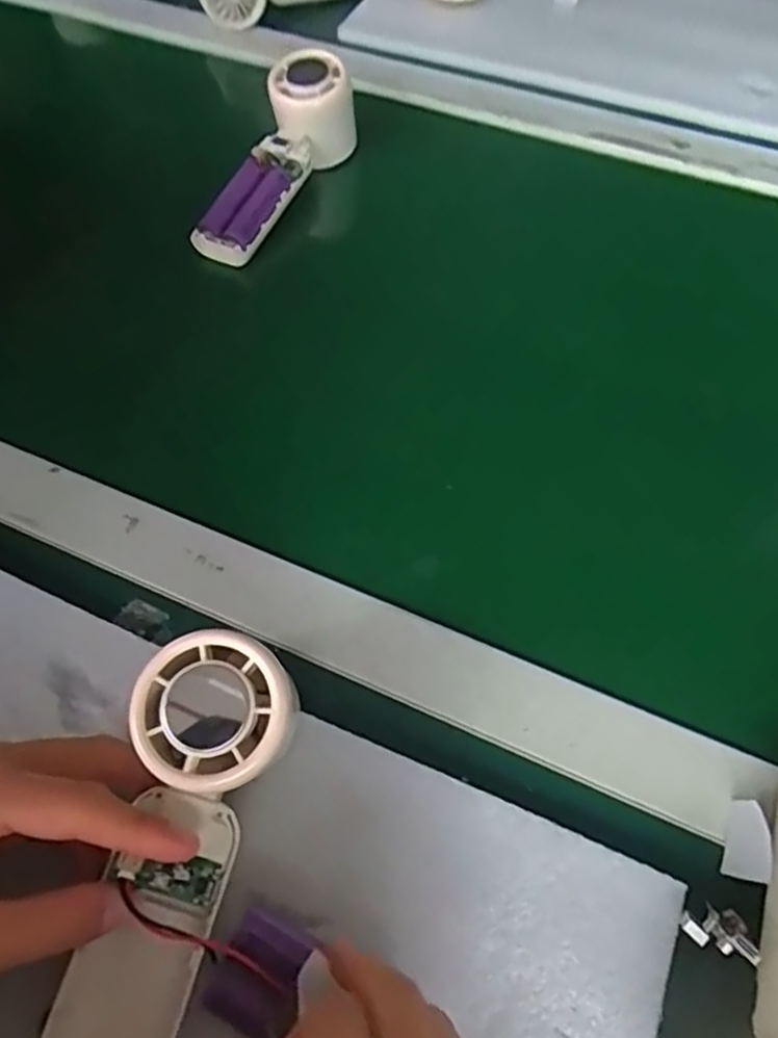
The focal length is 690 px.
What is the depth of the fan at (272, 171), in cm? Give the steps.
Opposite edges: (335, 54), (231, 267)
Actual size ≈ 16.2 cm
Size in pixels = √((335 - 231)² + (267 - 54)²) = 237 px
Distance = focal length × actual size / size in pixels = 690 × 16.2 / 237 = 47.2 cm
